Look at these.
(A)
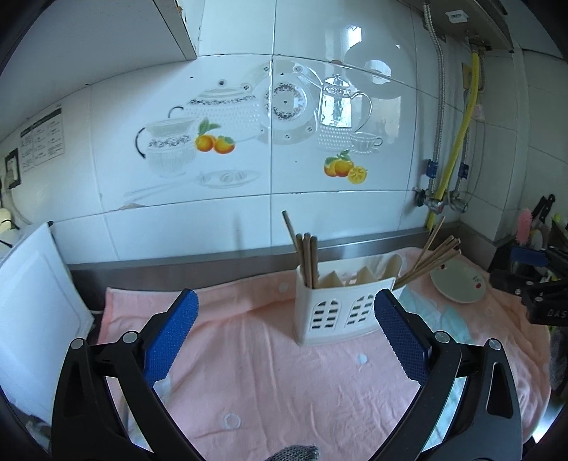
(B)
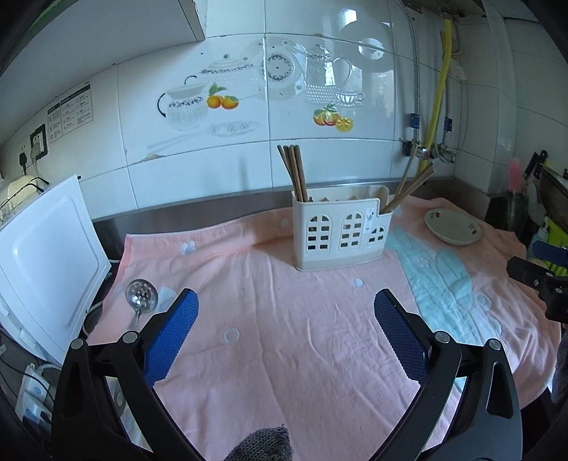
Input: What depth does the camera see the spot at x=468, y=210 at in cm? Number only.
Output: 54.9
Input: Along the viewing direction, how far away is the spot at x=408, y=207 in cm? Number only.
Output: 56.2
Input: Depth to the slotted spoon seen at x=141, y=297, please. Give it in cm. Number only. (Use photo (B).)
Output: 31.2
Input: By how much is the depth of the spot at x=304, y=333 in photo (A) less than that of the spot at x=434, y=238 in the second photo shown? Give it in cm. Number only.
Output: 15.0
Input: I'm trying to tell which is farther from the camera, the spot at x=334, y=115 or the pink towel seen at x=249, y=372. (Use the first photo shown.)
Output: spot at x=334, y=115
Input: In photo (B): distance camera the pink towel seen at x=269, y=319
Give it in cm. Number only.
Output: 31.8
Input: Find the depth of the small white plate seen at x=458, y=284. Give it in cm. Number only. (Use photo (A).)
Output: 45.3
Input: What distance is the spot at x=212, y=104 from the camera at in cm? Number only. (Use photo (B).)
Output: 37.3
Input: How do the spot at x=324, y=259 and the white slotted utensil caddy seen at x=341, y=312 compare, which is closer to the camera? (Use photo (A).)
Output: white slotted utensil caddy seen at x=341, y=312
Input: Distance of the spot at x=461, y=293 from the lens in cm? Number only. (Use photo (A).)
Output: 41.7
